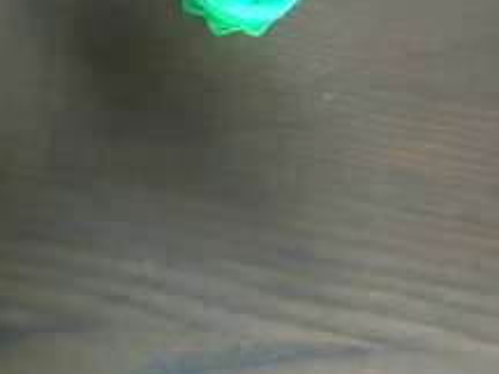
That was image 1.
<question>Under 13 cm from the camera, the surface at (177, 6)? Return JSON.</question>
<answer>{"estimate": false}</answer>
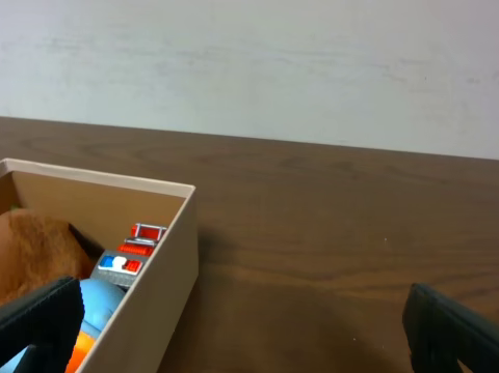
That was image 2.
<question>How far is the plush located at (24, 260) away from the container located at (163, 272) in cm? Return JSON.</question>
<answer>{"estimate_cm": 9.9}</answer>
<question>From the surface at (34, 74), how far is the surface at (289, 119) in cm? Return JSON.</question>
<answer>{"estimate_cm": 47.0}</answer>
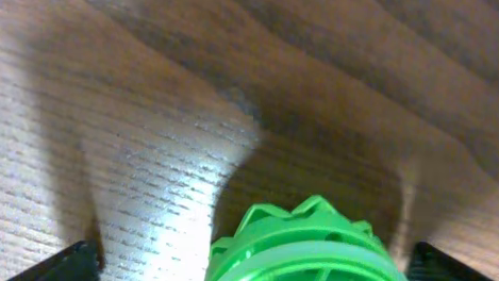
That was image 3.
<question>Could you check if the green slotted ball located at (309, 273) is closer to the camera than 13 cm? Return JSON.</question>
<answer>{"estimate": true}</answer>
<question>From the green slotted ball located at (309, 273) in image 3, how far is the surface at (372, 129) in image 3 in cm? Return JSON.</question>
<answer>{"estimate_cm": 3.9}</answer>
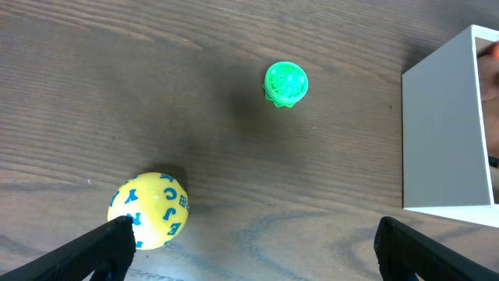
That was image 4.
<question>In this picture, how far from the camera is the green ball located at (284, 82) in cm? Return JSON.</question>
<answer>{"estimate_cm": 29.0}</answer>
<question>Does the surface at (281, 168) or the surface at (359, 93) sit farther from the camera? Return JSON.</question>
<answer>{"estimate": "surface at (359, 93)"}</answer>
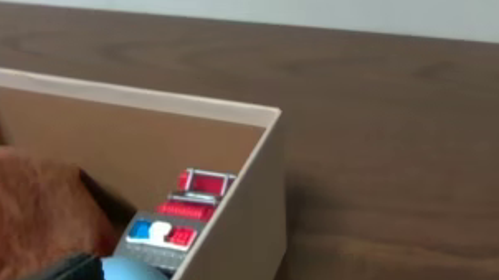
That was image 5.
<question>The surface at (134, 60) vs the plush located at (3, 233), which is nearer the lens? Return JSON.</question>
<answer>{"estimate": "plush located at (3, 233)"}</answer>
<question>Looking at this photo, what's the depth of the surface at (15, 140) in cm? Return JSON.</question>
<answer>{"estimate_cm": 35.0}</answer>
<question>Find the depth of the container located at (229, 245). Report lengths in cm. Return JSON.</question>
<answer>{"estimate_cm": 22.8}</answer>
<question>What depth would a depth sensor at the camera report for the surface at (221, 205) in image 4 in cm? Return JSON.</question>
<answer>{"estimate_cm": 26.8}</answer>
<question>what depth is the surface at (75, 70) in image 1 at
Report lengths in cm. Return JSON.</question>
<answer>{"estimate_cm": 28.4}</answer>
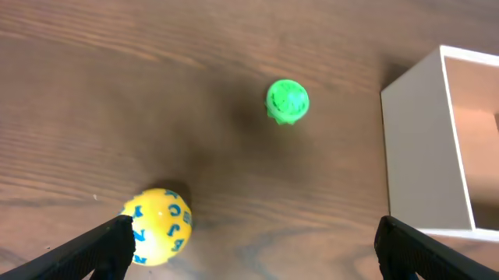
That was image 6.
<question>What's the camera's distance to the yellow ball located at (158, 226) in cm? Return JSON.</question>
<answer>{"estimate_cm": 20.3}</answer>
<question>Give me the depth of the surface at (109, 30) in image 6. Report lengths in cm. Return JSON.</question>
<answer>{"estimate_cm": 32.3}</answer>
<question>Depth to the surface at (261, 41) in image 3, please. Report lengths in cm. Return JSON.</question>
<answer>{"estimate_cm": 7.8}</answer>
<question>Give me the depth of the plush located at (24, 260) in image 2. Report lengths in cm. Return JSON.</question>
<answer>{"estimate_cm": 22.6}</answer>
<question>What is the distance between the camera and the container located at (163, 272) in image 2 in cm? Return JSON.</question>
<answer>{"estimate_cm": 22.2}</answer>
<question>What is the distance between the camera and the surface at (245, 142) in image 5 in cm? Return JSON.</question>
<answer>{"estimate_cm": 28.3}</answer>
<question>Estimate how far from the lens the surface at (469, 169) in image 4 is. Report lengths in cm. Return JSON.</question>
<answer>{"estimate_cm": 22.5}</answer>
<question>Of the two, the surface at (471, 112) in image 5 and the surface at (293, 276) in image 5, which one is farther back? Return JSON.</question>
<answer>{"estimate": "surface at (471, 112) in image 5"}</answer>
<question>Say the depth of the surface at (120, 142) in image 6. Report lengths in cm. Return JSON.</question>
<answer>{"estimate_cm": 28.1}</answer>
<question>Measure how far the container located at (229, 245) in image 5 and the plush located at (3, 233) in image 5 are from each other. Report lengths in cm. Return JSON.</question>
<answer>{"estimate_cm": 9.9}</answer>
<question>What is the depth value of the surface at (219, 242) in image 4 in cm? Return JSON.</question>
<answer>{"estimate_cm": 25.7}</answer>
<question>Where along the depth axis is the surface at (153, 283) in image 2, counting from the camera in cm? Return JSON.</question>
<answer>{"estimate_cm": 20.5}</answer>
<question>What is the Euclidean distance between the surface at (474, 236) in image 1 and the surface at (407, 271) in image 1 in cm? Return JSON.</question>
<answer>{"estimate_cm": 3.4}</answer>
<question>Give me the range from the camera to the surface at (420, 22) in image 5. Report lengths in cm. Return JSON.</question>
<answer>{"estimate_cm": 56.1}</answer>
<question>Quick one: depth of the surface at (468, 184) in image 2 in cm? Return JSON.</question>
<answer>{"estimate_cm": 50.6}</answer>
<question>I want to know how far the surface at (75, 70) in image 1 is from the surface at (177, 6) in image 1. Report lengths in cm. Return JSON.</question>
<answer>{"estimate_cm": 5.1}</answer>
